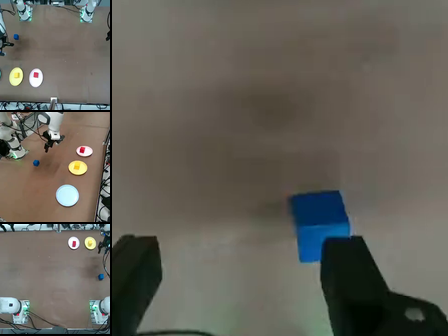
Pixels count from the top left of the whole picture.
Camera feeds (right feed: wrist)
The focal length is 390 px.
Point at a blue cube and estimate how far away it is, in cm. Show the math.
Location: (321, 225)
Edges: (295, 230), (349, 220)
Size in pixels = √((349 − 295)² + (230 − 220)²) = 55 px
Actual size ≈ 5.0 cm
Distance from the camera = focal length × actual size ÷ size in pixels = 390 × 5.0 ÷ 55 = 35.5 cm
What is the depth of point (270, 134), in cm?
36.6
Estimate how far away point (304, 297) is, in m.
0.48
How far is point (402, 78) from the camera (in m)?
0.34
